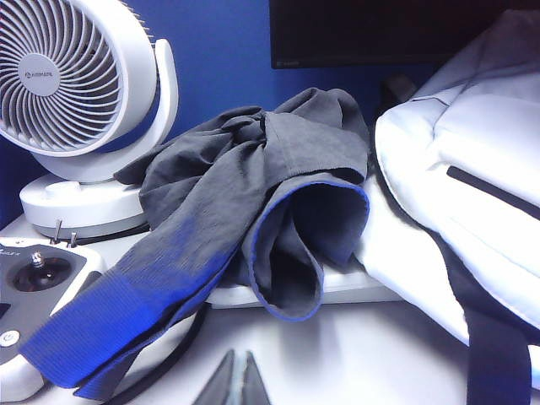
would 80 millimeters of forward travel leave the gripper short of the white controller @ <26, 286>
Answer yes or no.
Yes
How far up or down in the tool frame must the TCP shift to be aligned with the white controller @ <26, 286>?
138 millimeters down
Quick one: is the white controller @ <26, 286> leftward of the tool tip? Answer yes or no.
Yes
